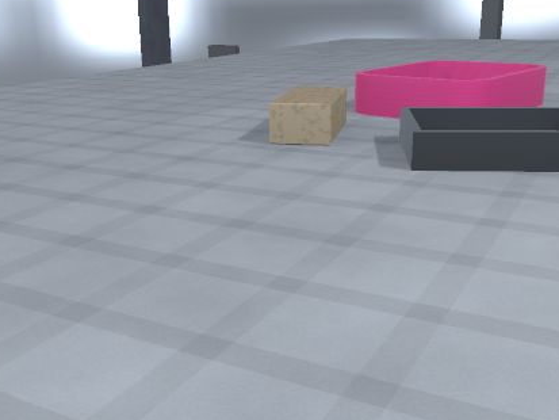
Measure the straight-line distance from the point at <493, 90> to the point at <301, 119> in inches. 5.4
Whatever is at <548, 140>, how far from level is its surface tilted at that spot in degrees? 90
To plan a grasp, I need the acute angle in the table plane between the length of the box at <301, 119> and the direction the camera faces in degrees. 12
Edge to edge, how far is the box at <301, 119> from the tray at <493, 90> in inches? 1.3
